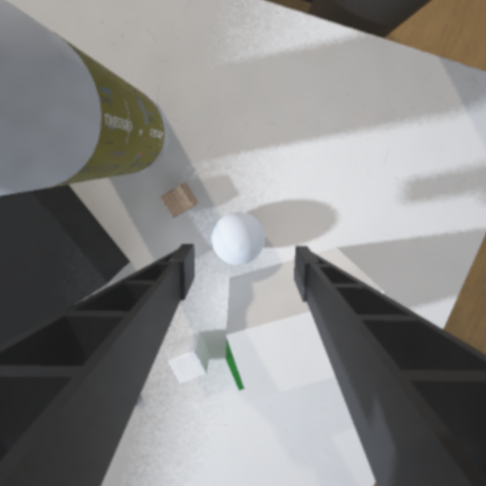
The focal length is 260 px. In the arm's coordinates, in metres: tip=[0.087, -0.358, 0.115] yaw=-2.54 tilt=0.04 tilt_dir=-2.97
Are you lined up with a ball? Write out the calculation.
Ball: at (239, 239)
Where the gripper would land: (242, 236)
Gap right in the picture ≈ -0.003 m
Gap up in the picture ≈ -0.002 m
Picture right, in the arm's axes = (cos(yaw), sin(yaw)) = (cos(-2.54), sin(-2.54)) = (-0.824, -0.566)
Picture up, in the arm's axes = (-sin(yaw), cos(yaw)) = (0.566, -0.824)
Move = gap right × picture right + gap up × picture up = -0.003 × (-0.824, -0.566) + (-0.002) × (0.566, -0.824) = (0.001, 0.003) m
Goal = tip + move = (0.087, -0.358) + (0.001, 0.003) = (0.088, -0.355) m
Distance to move = √(0.001² + 0.003²) = 0.003 m
Lined up (within 0.02 m)? 0.003 < 0.02, so yes
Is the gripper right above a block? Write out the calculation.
Block: at (278, 328)
Where the gripper would land: (242, 236)
Gap right in the picture ≈ 0.023 m
Gap up in the picture ≈ -0.050 m
Picture right, in the arm's axes = (cos(yaw), sin(yaw)) = (cos(-2.54), sin(-2.54)) = (-0.824, -0.566)
Picture up, in the arm's axes = (-sin(yaw), cos(yaw)) = (0.566, -0.824)
Move = gap right × picture right + gap up × picture up = 0.023 × (-0.824, -0.566) + (-0.050) × (0.566, -0.824) = (-0.047, 0.028) m
Goal = tip + move = (0.087, -0.358) + (-0.047, 0.028) = (0.040, -0.330) m
Distance to move = √((-0.047)² + 0.028²) = 0.055 m
Lined up (within 0.02 m)? 0.055 ≥ 0.02, so no
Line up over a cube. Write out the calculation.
Cube: at (179, 199)
Where the gripper would land: (242, 236)
Gap right in the picture ≈ -0.050 m
Gap up in the picture ≈ 0.023 m
Picture right, in the arm's axes = (cos(yaw), sin(yaw)) = (cos(-2.54), sin(-2.54)) = (-0.824, -0.566)
Picture up, in the arm's axes = (-sin(yaw), cos(yaw)) = (0.566, -0.824)
Move = gap right × picture right + gap up × picture up = -0.050 × (-0.824, -0.566) + 0.023 × (0.566, -0.824) = (0.054, 0.009) m
Goal = tip + move = (0.087, -0.358) + (0.054, 0.009) = (0.141, -0.349) m
Distance to move = √(0.054² + 0.009²) = 0.055 m
Lined up to begin with (within 0.02 m)? 0.055 ≥ 0.02, so no
